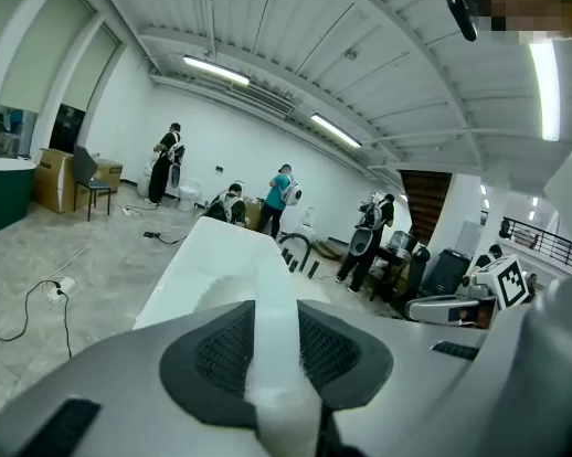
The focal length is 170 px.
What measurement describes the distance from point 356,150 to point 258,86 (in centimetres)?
274.6

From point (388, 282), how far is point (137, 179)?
5.484 meters

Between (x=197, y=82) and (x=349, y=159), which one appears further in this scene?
(x=349, y=159)

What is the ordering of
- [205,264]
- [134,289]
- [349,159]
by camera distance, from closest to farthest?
[134,289] < [205,264] < [349,159]

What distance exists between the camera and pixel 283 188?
3002mm

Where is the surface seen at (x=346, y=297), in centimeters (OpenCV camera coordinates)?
(89.7, 101.9, 234.3)

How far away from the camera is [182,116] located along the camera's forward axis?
278.3 cm

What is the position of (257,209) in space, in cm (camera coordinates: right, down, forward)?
(-54.0, -37.3, 316.3)

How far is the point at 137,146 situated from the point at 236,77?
2.638 metres

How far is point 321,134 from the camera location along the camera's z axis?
12.510 ft

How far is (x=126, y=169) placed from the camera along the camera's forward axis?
260.9cm

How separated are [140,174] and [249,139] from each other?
2.597 metres

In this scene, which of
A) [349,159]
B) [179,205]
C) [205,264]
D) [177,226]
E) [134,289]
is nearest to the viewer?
[134,289]

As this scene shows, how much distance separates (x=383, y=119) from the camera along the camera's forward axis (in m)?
2.345

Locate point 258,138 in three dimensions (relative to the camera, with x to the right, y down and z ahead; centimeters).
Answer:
(-59.2, -206.5, 348.0)

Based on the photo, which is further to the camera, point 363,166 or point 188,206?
point 363,166

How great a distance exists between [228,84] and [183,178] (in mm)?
2207

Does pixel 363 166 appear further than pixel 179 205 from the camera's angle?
Yes

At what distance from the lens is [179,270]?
654 millimetres

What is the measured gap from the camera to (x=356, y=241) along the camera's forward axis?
2.455 metres

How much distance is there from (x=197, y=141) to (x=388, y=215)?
12.902 ft

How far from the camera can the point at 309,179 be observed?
4140 millimetres

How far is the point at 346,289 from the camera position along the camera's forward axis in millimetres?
2621
